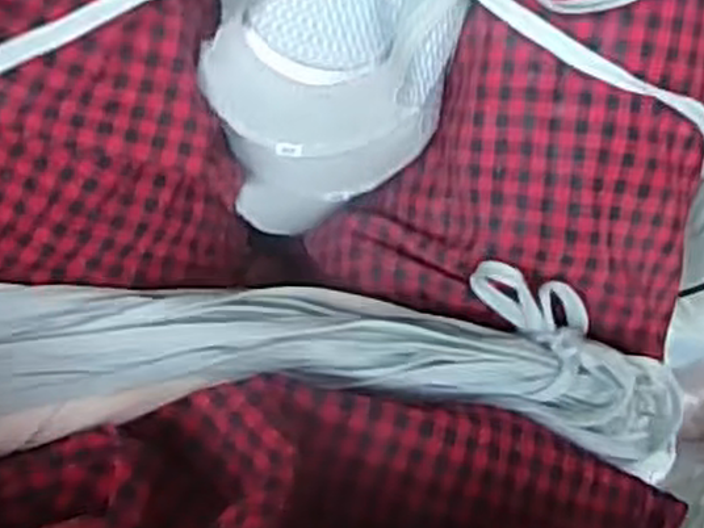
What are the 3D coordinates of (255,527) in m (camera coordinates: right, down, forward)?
(-0.028, 0.076, 0.269)

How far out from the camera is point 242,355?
0.353 metres

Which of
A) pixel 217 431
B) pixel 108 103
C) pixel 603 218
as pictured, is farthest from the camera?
pixel 603 218

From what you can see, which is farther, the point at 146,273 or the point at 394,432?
the point at 146,273

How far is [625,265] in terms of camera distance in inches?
16.09

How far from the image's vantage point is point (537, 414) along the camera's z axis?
0.382 m

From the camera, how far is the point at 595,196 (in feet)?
1.293

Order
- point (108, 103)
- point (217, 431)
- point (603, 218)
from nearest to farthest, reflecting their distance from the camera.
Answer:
point (217, 431) → point (108, 103) → point (603, 218)

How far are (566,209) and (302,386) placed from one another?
13.3 centimetres

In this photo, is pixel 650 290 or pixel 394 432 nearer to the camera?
pixel 394 432

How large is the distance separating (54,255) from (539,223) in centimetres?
19.2

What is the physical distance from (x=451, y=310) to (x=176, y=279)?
116mm

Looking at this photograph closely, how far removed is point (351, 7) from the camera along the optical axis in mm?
366

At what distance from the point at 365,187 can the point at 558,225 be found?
0.271 feet

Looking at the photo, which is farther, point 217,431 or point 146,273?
point 146,273

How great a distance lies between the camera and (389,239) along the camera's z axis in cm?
42.1

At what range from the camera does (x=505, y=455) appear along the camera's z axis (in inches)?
14.03

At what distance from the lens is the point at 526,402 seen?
1.251ft

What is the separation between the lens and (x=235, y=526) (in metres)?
0.274

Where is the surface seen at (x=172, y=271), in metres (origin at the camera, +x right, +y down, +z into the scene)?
(-0.075, 0.003, 0.395)

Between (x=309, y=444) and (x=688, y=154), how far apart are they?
196 mm

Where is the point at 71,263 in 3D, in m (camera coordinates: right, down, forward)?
(-0.112, 0.000, 0.373)

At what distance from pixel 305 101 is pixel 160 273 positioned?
9.1cm
